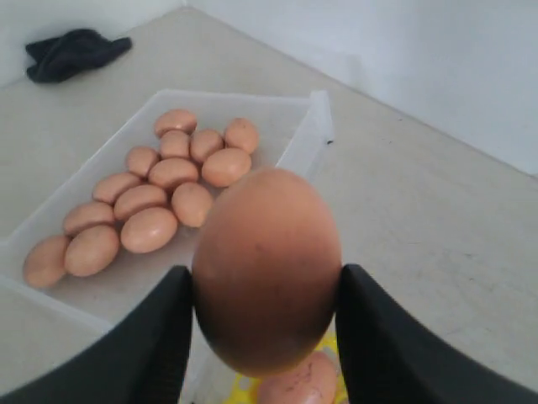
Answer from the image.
Ignore everything else; how wide is the dark cloth? Reply in plain English. Somewhere near 8.2 centimeters.
What's the physical length of the dark cloth? Reply in plain English. Roughly 20.2 centimeters at its longest.
